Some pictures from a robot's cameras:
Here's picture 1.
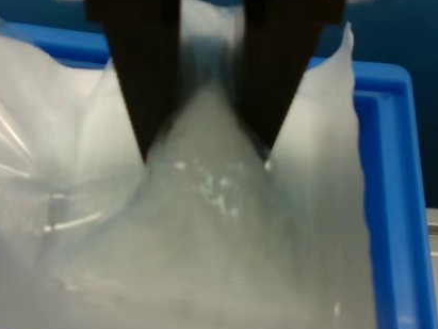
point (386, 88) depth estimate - 9.7 in.
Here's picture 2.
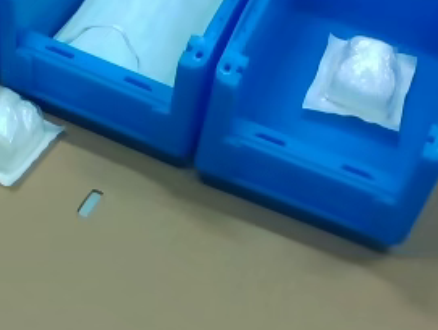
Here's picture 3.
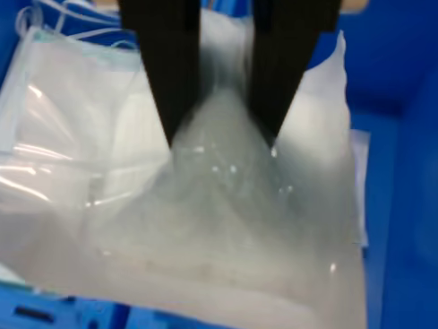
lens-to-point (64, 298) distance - 11.2 in.
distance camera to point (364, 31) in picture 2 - 32.5 in.
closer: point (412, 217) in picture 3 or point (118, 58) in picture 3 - Point (412, 217) in picture 3.
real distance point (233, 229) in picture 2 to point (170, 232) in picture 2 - 1.8 in.
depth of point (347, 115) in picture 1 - 6.9 in.
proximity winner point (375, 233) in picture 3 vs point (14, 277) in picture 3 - Point (14, 277) in picture 3.
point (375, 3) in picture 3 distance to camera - 12.8 in.
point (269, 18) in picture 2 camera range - 27.5 in.
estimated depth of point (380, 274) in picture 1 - 8.8 in.
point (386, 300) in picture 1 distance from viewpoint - 8.5 in.
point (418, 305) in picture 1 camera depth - 8.3 in.
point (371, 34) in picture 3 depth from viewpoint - 13.7 in.
